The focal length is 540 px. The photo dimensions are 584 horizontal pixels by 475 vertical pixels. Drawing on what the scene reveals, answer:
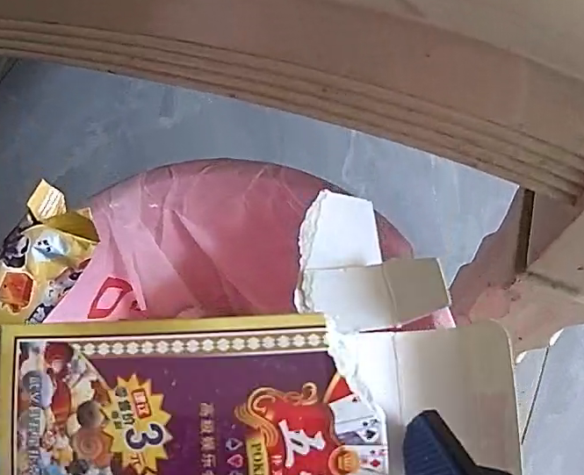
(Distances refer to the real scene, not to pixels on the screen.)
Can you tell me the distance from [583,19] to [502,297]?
238 mm

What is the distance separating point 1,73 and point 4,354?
2.441ft

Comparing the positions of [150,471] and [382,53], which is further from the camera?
[382,53]

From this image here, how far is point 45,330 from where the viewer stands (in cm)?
10.9

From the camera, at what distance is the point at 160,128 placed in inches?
26.06

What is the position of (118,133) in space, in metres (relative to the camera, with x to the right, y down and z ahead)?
(-0.220, -0.136, 0.660)

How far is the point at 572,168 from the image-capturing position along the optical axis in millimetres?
218

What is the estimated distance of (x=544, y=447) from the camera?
1.657 ft

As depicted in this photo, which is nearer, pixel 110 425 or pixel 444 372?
pixel 110 425

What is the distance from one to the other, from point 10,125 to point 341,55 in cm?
62.1

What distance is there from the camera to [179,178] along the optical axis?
0.324m

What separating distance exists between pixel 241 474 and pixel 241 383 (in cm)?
1.9

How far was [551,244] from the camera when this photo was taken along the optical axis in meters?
0.265

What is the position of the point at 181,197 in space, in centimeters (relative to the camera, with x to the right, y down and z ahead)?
(-6.9, -2.6, 33.6)

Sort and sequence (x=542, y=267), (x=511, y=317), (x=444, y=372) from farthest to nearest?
(x=511, y=317)
(x=542, y=267)
(x=444, y=372)

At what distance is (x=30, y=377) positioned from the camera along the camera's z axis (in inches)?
4.06

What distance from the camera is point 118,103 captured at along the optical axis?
680 mm

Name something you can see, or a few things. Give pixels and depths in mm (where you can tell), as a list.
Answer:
- wrapper [35,277]
- pink bag [209,225]: 366 mm
